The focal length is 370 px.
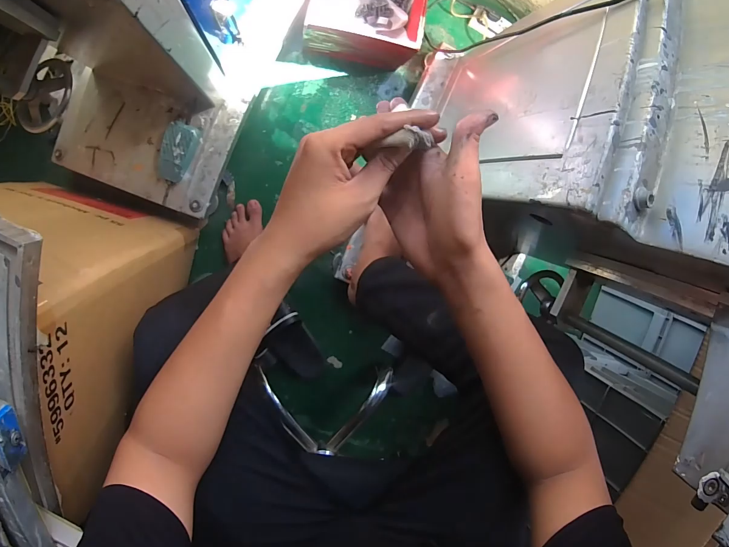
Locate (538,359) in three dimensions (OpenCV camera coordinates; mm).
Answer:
(143, 72, 279)

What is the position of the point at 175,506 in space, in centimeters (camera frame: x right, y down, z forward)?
(-15.3, 18.7, 22.8)

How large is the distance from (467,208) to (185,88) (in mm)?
610

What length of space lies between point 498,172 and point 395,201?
17.3cm

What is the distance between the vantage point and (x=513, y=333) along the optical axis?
0.28 meters

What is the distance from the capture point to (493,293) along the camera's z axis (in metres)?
0.27

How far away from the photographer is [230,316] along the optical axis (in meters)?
0.27

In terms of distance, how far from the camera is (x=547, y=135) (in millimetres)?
337

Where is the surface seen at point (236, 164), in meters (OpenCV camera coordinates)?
(-0.294, -0.247, 0.793)

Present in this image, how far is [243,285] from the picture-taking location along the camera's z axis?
10.64 inches

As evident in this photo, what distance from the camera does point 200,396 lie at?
0.27m

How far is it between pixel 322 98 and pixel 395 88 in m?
0.18

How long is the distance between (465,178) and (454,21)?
826 millimetres

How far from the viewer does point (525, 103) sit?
27.17 inches

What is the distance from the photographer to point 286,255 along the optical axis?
265 millimetres

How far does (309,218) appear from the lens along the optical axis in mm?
258
